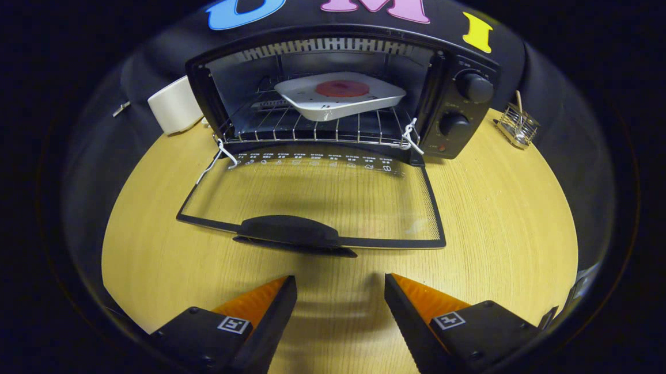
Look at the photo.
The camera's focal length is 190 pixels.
The pale wooden table at 485,218 sits 18 cm from the camera.
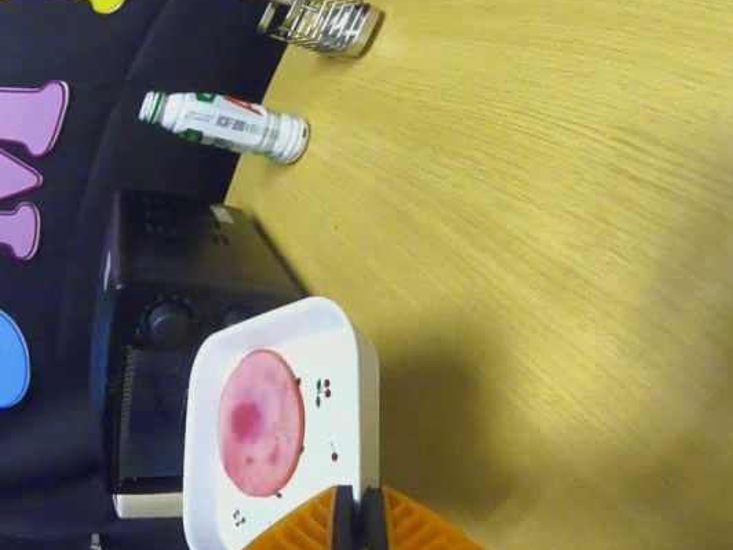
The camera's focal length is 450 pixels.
The toaster oven at 167,345 sits 35 cm from the camera.
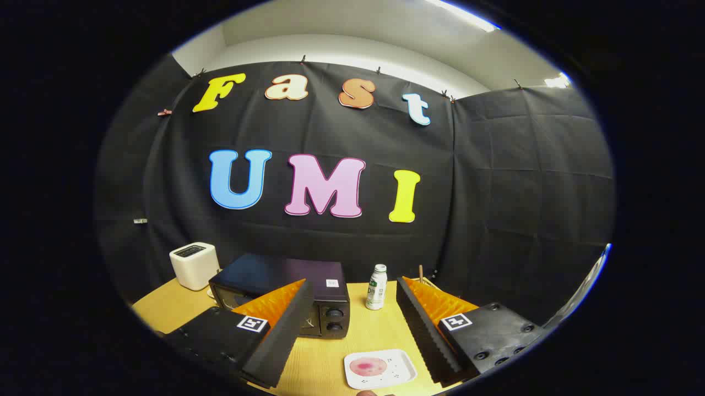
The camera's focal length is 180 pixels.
The closed toaster oven at 323,295 sits 32 cm from the camera.
